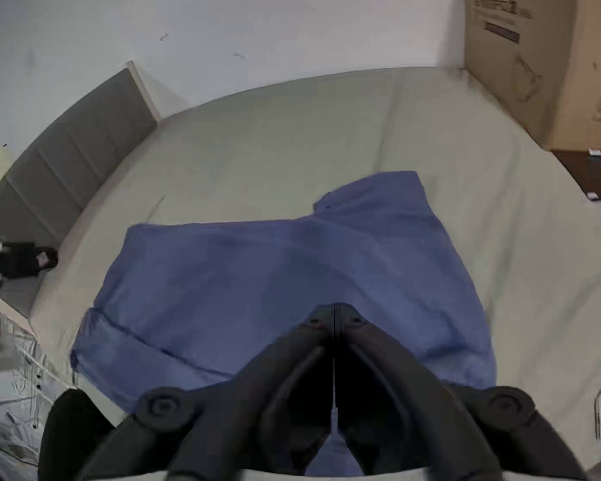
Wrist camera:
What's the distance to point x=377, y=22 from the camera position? 62.0 cm
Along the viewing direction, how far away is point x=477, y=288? 25.7 cm
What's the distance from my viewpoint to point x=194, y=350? 31.1 cm
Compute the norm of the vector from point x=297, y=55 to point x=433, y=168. 77.6 cm
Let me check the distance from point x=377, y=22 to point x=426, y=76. 28.6 cm
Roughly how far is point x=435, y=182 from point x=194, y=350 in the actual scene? 46.5 cm
